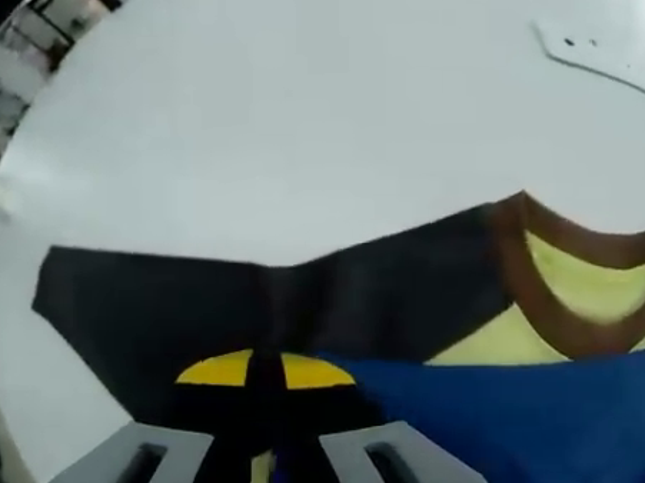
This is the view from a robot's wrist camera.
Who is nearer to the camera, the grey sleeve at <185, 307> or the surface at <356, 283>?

the surface at <356, 283>

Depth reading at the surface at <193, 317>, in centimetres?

16.8 cm

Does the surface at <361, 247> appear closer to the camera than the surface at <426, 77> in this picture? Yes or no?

yes

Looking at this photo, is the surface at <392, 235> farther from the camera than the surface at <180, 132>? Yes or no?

no

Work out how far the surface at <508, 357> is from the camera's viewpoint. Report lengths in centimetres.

11.2 cm

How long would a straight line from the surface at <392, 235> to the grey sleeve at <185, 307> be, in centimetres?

12.9 cm

